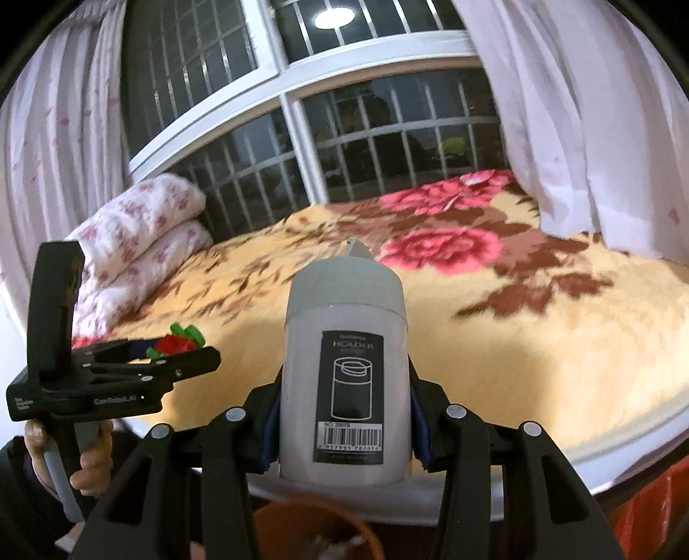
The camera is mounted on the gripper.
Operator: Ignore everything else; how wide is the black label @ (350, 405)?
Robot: 20 mm
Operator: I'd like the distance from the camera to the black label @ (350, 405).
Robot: 72 mm
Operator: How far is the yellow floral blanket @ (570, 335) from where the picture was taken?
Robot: 158 mm
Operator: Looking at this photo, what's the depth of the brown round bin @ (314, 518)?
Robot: 342 mm
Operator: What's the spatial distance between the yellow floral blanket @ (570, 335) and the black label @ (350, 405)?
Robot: 202 mm
